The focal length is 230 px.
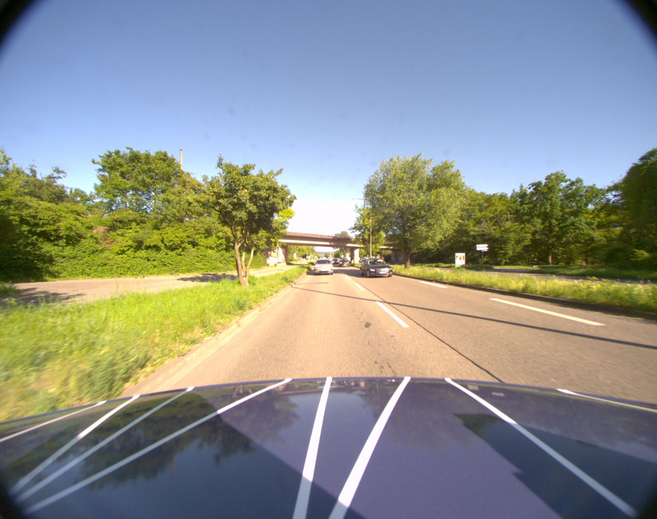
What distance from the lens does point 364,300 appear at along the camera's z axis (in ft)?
30.0

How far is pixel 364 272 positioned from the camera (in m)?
18.8

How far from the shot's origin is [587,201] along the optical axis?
115 feet

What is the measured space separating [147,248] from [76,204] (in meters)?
4.81

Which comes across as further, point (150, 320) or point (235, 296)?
point (235, 296)

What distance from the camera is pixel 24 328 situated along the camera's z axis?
4735 millimetres

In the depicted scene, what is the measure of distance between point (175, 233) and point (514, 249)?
44572mm

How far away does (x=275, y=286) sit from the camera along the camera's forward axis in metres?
12.1

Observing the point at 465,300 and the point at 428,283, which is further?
the point at 428,283

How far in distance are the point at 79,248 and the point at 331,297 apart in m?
16.8

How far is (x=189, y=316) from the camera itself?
5.75 metres

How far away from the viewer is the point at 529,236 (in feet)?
114

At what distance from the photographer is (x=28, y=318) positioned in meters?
5.09

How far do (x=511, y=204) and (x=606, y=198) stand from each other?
11818 mm

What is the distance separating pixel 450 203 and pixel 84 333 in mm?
19131

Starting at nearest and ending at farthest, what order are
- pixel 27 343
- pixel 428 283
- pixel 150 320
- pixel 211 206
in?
pixel 27 343 → pixel 150 320 → pixel 211 206 → pixel 428 283

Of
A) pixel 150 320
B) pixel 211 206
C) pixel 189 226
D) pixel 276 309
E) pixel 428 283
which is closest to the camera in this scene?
pixel 150 320

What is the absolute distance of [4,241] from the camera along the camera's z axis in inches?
507

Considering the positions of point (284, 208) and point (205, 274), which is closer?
point (284, 208)

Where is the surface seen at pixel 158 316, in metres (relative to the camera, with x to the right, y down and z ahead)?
(-4.21, 1.34, 5.66)

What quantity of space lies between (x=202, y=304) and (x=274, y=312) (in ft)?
7.10

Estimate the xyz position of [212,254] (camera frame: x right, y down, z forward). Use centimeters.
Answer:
(-1055, -68, 2077)

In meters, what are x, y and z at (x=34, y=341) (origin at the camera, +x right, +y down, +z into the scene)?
(-4.87, 1.31, 3.80)
